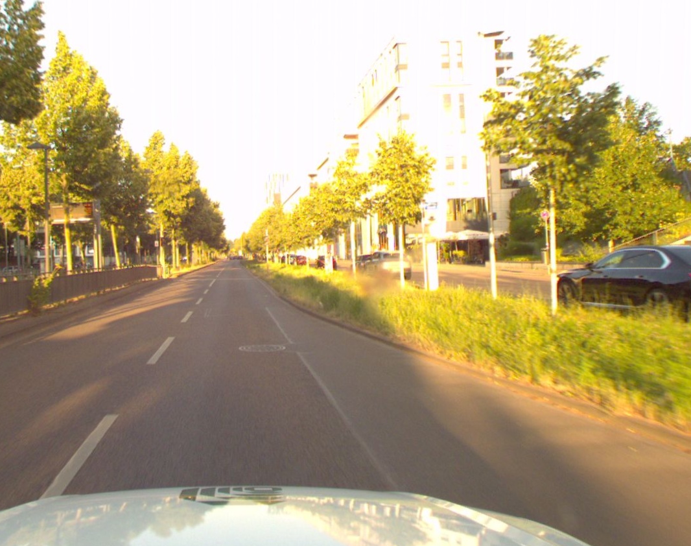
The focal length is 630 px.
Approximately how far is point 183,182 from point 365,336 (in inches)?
1552

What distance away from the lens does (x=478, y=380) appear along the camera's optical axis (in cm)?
788

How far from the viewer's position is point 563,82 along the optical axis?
12.7 m

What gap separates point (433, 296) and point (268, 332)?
720 centimetres

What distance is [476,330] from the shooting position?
11.0m

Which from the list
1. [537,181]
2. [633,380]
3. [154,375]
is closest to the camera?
[633,380]

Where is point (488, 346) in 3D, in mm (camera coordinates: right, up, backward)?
(1784, -960, -8995)

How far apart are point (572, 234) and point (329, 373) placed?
35.2 m

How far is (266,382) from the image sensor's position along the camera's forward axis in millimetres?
7483

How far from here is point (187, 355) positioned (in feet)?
30.7

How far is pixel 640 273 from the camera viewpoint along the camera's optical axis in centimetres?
1393

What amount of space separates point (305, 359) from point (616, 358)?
385 centimetres

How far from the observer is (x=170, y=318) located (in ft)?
50.2

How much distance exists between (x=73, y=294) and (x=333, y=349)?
11601 millimetres

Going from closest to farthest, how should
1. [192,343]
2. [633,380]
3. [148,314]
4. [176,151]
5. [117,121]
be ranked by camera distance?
[633,380]
[192,343]
[148,314]
[117,121]
[176,151]

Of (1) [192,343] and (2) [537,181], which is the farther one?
(2) [537,181]

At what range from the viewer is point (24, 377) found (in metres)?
7.48

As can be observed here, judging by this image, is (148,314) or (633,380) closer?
(633,380)

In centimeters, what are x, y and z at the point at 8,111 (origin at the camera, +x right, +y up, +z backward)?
(-613, 289, -1034)

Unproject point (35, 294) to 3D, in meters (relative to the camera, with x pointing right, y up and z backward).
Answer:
(-7.60, -0.54, -14.19)

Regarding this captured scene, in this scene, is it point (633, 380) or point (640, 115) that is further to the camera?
point (640, 115)

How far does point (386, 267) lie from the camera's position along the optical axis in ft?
114

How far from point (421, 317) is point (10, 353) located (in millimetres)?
7457
